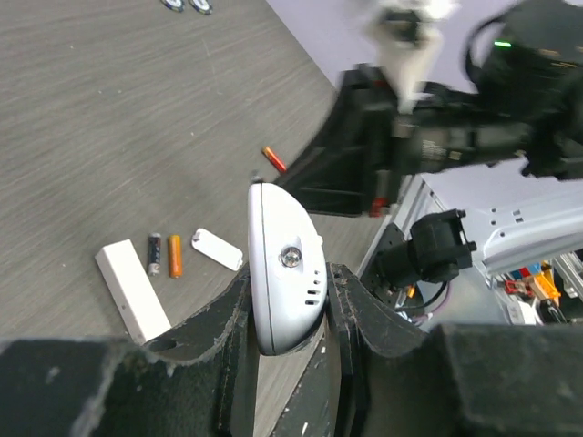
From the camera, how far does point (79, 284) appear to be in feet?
1.12

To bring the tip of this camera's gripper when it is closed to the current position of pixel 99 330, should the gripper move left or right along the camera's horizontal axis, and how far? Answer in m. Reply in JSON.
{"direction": "left", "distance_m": 0.164}

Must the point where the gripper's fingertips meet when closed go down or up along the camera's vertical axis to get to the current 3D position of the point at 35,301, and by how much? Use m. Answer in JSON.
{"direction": "down", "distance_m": 0.047}

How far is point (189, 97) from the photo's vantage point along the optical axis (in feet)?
1.68

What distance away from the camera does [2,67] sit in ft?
1.24

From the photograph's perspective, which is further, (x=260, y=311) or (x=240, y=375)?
(x=260, y=311)

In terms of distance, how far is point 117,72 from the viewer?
458mm

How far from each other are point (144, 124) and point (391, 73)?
0.30 m

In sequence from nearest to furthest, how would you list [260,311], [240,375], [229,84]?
[240,375], [260,311], [229,84]

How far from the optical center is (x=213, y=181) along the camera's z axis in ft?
1.58

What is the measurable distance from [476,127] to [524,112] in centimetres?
3.2

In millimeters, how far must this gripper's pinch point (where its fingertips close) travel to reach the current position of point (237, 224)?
334

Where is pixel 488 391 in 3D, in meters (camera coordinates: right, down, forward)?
(0.017, 0.014, 0.032)

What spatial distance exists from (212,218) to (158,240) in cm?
7.8

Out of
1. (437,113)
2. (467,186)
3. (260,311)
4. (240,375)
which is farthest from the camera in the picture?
(467,186)

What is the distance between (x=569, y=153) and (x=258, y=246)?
280 mm

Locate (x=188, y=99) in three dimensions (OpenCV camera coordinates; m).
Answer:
(-0.132, -0.153, 0.511)

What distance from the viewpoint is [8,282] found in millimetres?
311

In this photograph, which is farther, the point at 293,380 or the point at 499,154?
the point at 293,380

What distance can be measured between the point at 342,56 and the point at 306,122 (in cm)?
19.6

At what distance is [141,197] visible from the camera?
412 mm

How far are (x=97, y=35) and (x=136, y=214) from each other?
0.747 ft

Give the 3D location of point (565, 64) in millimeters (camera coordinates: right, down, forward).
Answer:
(157, -89, 218)

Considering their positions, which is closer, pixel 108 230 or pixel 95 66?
pixel 108 230

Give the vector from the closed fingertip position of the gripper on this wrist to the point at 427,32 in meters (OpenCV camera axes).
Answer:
(0.077, -0.127, 0.076)

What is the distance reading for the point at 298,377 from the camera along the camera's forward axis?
441 mm

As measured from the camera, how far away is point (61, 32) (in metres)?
0.43
